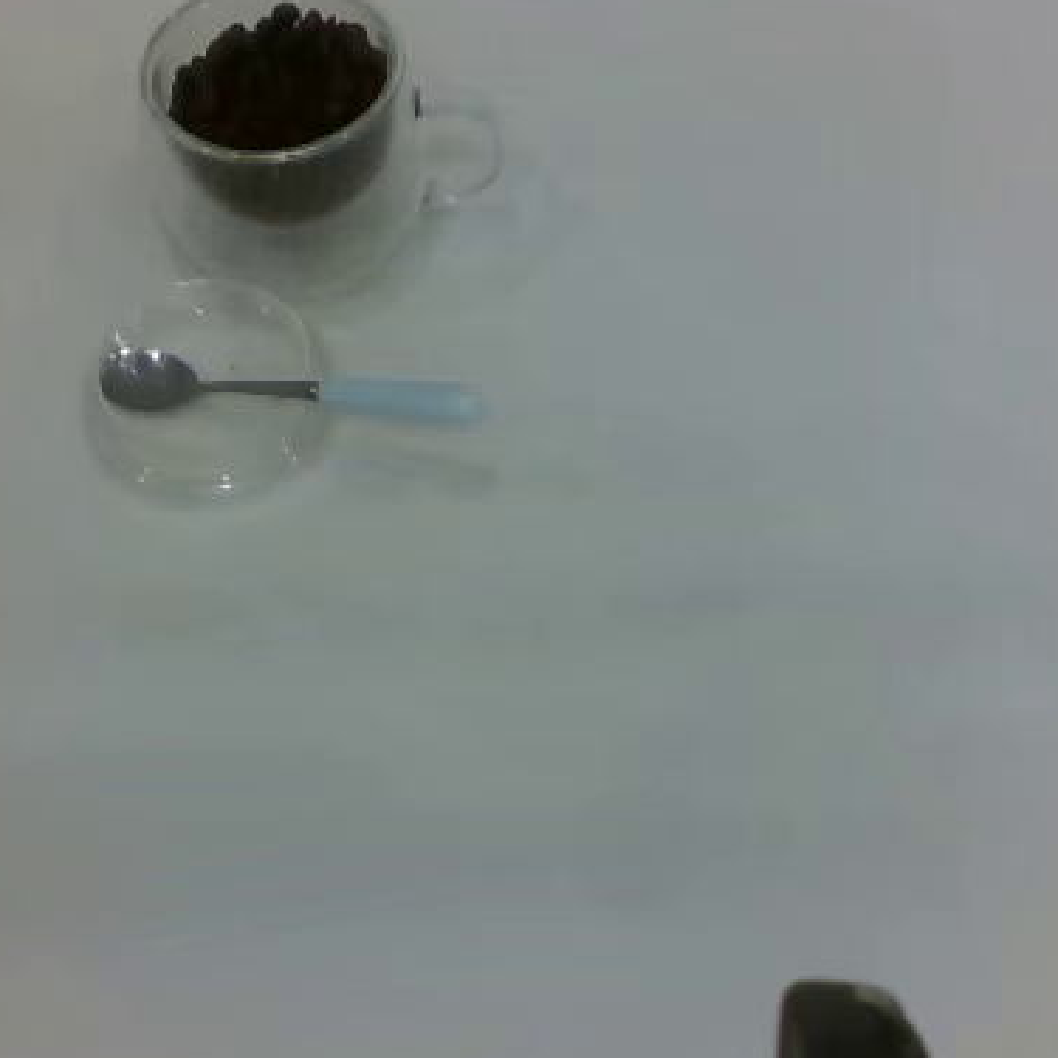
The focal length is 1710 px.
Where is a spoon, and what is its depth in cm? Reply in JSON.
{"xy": [142, 379], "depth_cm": 58.0}
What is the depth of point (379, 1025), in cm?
46.6
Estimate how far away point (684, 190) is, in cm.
61.4
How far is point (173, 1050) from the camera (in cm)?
46.5
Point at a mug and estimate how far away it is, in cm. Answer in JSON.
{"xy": [300, 221], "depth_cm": 58.3}
